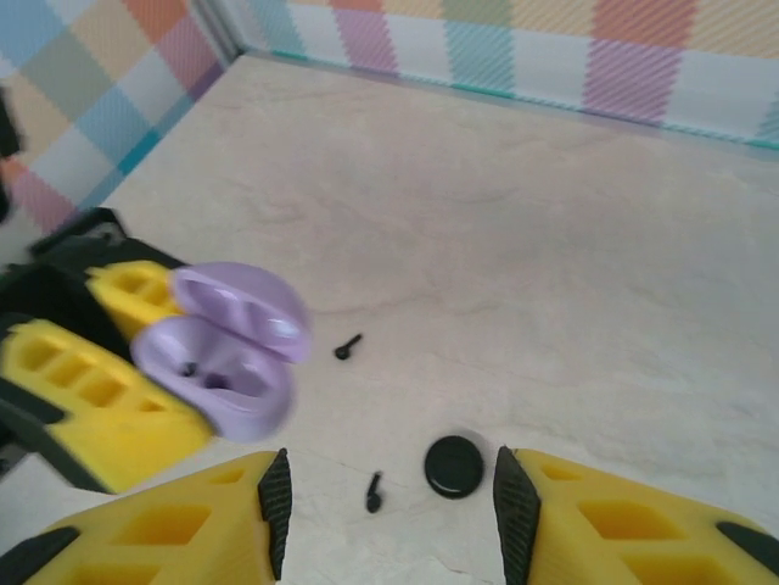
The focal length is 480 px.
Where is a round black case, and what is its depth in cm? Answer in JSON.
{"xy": [453, 466], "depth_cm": 38.1}
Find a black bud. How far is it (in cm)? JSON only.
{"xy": [345, 351], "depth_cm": 46.5}
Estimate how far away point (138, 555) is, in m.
0.06
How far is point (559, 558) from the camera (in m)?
0.06
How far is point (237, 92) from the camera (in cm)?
74.4
